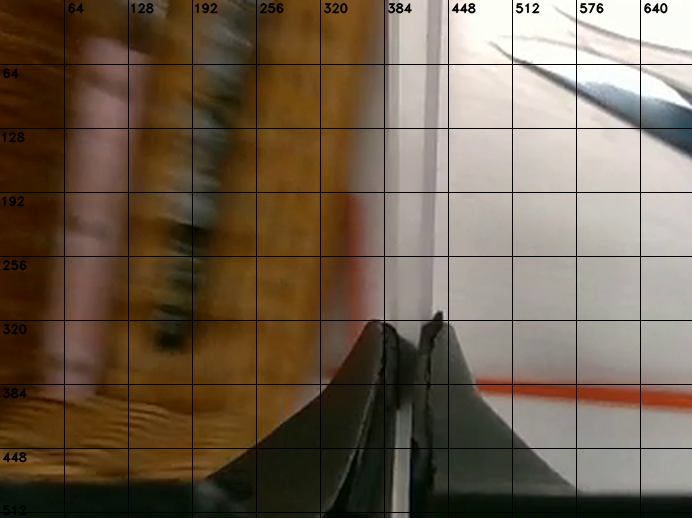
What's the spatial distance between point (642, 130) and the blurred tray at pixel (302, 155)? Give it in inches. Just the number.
4.3
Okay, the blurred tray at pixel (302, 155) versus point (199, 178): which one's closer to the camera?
blurred tray at pixel (302, 155)
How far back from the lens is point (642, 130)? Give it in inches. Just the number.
9.6
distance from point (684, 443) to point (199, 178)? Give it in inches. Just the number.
6.9
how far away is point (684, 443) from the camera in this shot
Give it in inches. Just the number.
10.1
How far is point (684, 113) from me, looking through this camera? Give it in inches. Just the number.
9.4
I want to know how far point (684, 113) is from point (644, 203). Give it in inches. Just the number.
1.2
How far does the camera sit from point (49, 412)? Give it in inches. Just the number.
10.7
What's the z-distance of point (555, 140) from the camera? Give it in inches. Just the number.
9.9
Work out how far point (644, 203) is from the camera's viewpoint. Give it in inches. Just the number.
9.7
